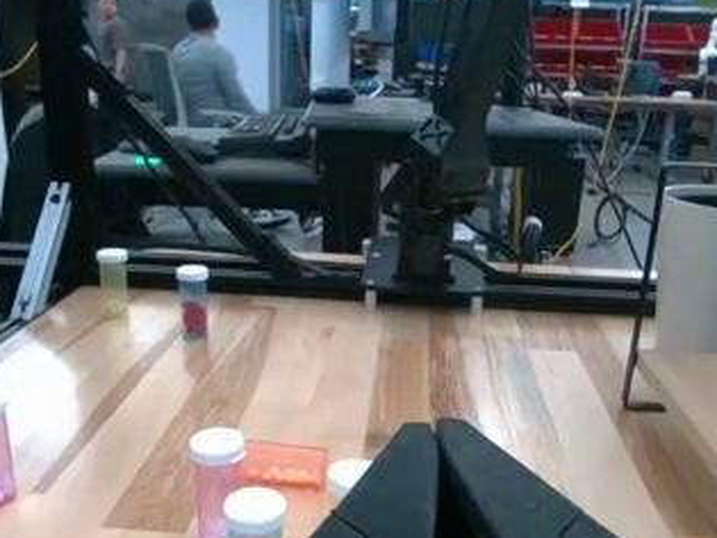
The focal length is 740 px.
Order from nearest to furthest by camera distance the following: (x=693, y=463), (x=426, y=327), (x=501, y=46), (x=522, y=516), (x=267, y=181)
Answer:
(x=522, y=516) → (x=693, y=463) → (x=501, y=46) → (x=426, y=327) → (x=267, y=181)

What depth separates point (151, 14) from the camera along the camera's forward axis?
12.401 feet

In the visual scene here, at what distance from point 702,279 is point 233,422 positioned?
15.68 inches

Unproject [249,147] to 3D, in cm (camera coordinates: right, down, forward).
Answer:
(-20.3, -22.4, 139.9)

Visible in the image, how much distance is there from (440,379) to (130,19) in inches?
143.91

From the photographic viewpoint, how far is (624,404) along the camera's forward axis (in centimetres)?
57.6

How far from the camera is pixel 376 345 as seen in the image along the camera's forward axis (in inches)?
26.97

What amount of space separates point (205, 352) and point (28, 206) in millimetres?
396

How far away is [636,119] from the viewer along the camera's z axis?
159.36 inches

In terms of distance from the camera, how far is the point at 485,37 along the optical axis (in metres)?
0.661

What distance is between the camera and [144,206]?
0.859 metres

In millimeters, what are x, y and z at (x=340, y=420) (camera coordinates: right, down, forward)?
(-13, 112, 539)

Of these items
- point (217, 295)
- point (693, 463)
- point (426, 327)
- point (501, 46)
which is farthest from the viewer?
point (217, 295)

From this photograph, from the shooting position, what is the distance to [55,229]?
0.800 m

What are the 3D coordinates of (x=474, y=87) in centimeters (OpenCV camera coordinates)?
(10.5, -16.3, 68.3)

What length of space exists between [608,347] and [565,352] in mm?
46

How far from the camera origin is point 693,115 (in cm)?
399.7

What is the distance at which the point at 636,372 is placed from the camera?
2.060 ft

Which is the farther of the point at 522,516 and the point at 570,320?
the point at 570,320

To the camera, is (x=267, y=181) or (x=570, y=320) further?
(x=267, y=181)

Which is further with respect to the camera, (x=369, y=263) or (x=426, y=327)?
(x=369, y=263)

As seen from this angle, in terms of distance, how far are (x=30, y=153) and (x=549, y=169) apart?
2.506 feet

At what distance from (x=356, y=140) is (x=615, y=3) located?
131.63 inches
